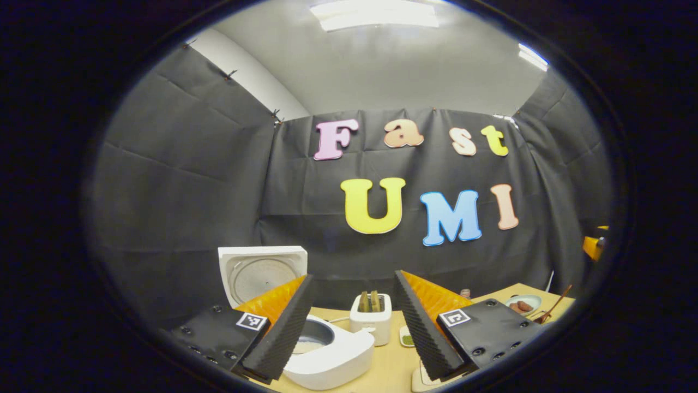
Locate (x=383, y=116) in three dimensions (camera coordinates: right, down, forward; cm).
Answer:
(22.8, -67.6, 110.3)

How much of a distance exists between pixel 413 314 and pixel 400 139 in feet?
3.582

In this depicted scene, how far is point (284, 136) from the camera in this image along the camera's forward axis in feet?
4.024

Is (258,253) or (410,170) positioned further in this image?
(410,170)

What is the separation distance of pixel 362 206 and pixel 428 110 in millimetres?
958

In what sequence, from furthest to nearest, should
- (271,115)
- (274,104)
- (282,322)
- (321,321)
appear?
1. (274,104)
2. (271,115)
3. (321,321)
4. (282,322)

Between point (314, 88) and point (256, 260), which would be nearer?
point (256, 260)

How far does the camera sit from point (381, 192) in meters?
0.936

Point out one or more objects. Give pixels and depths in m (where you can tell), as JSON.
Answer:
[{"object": "white rice cooker", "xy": [332, 357]}, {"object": "white toaster", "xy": [371, 319], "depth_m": 0.418}]

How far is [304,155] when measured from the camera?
1.119m

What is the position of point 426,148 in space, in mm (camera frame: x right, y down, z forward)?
(470, -364, 969)

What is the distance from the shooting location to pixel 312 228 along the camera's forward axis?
0.949m

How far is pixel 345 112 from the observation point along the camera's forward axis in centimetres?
118.9

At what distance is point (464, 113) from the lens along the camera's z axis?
38.78 inches

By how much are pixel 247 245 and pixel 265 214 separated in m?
0.261

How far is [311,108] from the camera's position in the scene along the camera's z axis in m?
2.740

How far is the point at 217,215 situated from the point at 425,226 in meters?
1.102

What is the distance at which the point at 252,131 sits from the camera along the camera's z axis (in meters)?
0.991
